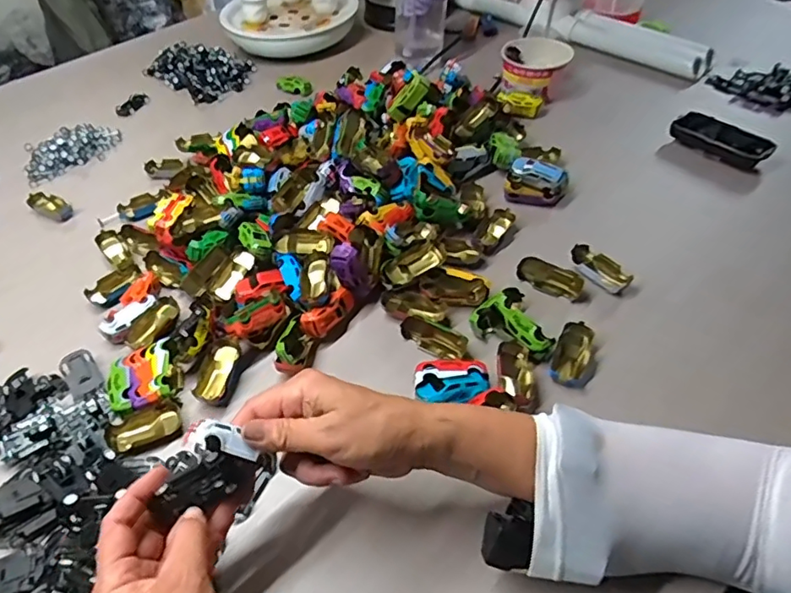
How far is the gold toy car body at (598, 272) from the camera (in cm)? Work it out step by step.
Edges: (571, 249), (627, 287)
Physical span ≈ 7.1 cm
Span in the image = √((627 - 571)² + (287 - 249)²) = 68 px
Focal length ≈ 540 px
Depth = focal length · physical span / span in the image = 540 · 7.1 / 68 = 56.4 cm
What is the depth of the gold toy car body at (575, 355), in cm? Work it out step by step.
Edges: (572, 322), (572, 388)
Physical span ≈ 6.0 cm
Span in the image = 388 - 322 = 66 px
Depth = focal length · physical span / span in the image = 540 · 6.0 / 66 = 49.1 cm
